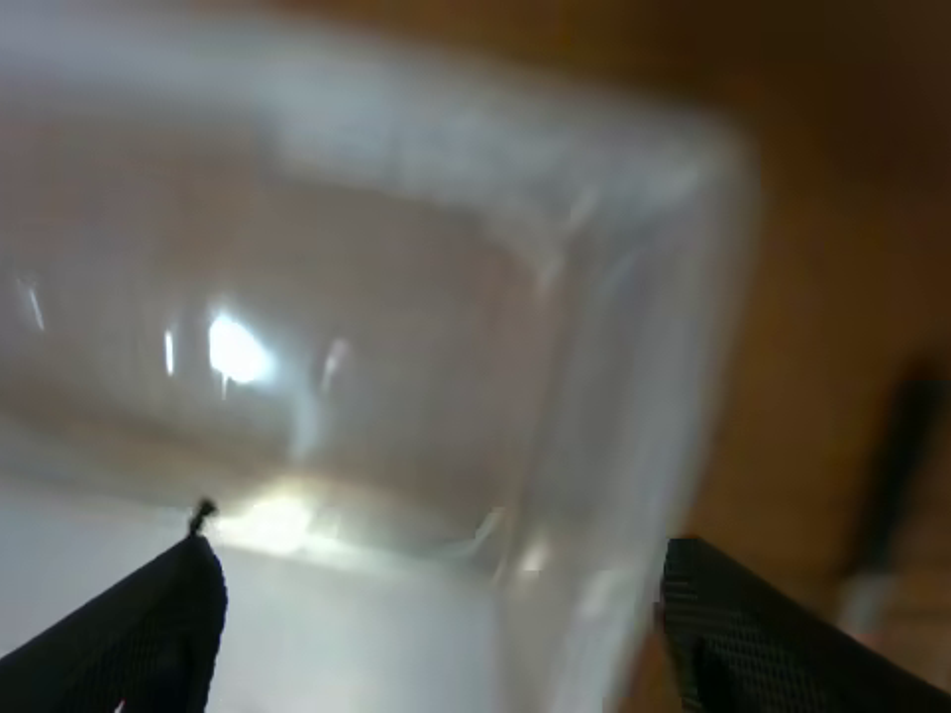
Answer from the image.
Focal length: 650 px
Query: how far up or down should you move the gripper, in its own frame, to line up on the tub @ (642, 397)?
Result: 5.0 cm down
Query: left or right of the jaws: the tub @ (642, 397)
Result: Right
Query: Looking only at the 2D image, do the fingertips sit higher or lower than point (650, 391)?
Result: Lower
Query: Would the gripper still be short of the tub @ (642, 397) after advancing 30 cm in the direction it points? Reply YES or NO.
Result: NO
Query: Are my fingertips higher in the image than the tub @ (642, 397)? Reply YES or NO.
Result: NO
